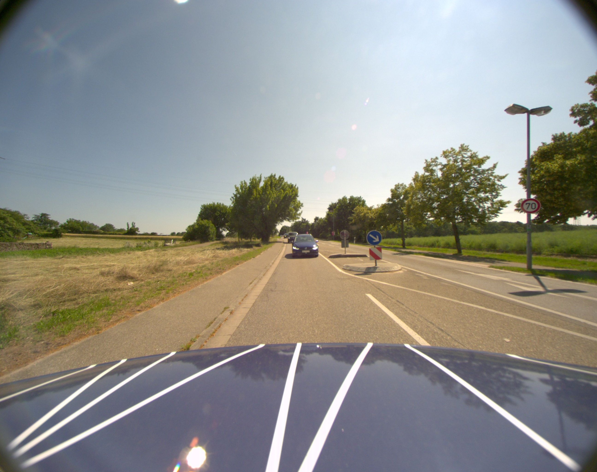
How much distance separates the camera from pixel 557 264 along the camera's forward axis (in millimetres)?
13523

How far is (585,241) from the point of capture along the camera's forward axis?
17777 millimetres

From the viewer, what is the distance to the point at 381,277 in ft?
26.1

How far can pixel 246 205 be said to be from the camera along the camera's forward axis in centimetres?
3906

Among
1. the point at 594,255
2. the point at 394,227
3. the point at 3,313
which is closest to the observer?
the point at 3,313

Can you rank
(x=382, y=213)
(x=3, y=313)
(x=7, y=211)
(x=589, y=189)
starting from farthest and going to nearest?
(x=7, y=211)
(x=382, y=213)
(x=589, y=189)
(x=3, y=313)

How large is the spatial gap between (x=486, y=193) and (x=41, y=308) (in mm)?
22727

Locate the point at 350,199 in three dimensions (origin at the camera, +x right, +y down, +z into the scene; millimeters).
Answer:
(12090, -9269, 49981)

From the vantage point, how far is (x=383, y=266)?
30.1 feet

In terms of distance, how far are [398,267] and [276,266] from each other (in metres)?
6.04

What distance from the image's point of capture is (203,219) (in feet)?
215

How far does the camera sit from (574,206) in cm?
773

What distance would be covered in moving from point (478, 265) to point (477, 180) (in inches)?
305

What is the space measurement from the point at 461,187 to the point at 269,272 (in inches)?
760

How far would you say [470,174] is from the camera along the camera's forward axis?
15.8 meters

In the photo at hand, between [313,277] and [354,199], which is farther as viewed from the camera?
[354,199]

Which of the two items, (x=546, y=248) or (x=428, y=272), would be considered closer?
(x=428, y=272)

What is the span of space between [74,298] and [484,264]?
1781cm

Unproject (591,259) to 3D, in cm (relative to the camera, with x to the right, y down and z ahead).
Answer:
(1936, 138, 1392)

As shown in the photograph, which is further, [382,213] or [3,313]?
[382,213]

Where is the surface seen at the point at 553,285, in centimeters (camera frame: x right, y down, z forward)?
(746, 138, 616)

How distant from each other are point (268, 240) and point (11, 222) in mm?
89847

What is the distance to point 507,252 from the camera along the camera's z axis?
19.9 metres
